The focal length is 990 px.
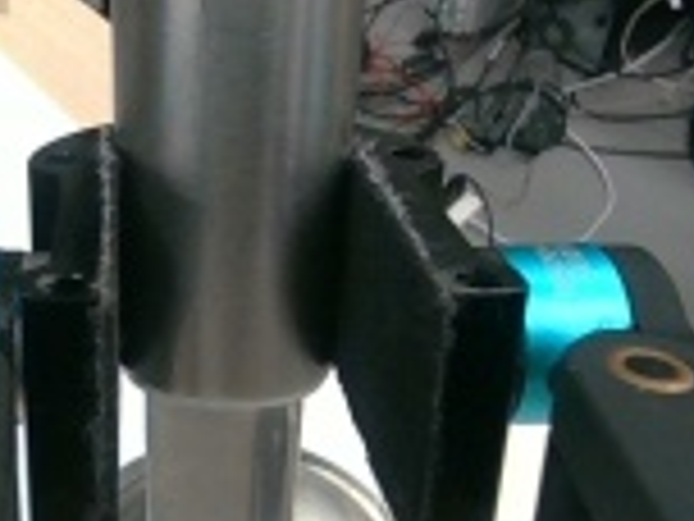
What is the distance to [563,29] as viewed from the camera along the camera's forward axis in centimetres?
172.4

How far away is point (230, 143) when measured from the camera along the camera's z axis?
0.288 feet

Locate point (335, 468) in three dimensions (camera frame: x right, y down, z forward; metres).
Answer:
(-0.007, 0.084, 0.423)

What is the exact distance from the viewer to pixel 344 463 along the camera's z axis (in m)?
0.430

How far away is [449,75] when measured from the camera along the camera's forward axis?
67.79 inches

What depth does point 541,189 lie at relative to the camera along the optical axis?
62.59 inches

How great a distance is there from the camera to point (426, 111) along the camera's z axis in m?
1.667

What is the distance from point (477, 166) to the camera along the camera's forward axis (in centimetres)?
161.2

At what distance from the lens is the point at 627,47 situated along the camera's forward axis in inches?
67.33

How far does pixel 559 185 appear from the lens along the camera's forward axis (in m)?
1.603
